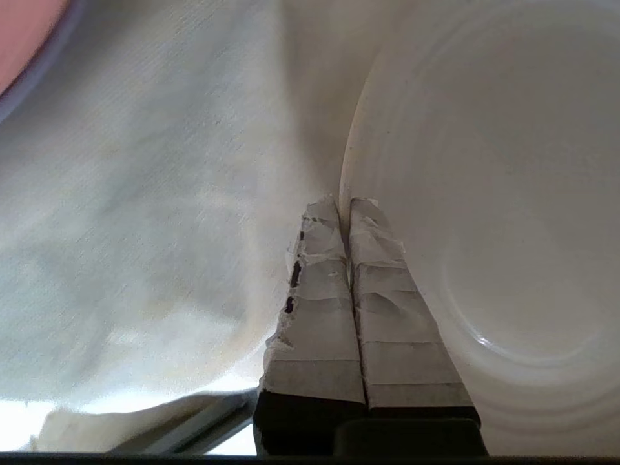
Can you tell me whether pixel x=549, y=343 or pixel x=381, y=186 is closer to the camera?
Pixel x=381, y=186 is in front.

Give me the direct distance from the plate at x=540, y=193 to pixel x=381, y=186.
roughly 74 mm

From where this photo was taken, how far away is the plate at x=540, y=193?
Approximately 178 mm.

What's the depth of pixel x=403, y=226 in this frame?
Pixel x=403, y=226 sits about 162 mm away.

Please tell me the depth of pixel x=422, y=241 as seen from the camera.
Maybe 166 mm.

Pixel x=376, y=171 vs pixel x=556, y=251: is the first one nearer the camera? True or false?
true

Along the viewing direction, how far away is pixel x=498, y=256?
Around 178 mm.

